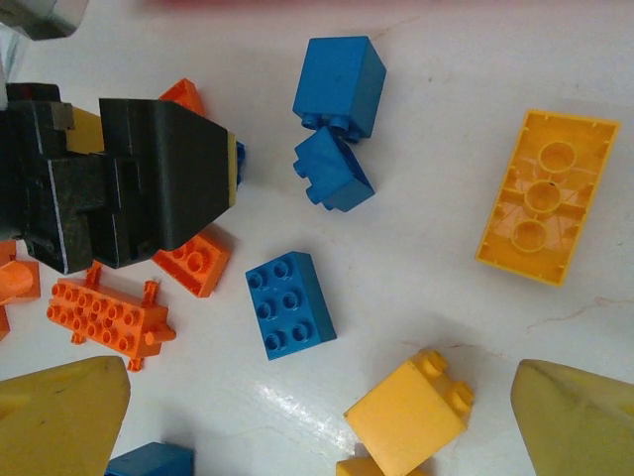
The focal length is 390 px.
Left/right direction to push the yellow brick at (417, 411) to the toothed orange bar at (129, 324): left.
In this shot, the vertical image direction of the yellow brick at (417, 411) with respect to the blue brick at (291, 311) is down.
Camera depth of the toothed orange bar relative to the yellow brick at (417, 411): farther.
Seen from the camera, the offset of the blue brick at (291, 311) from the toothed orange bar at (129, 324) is 10.3 centimeters to the right, 1.7 centimeters up and 4.5 centimeters back.
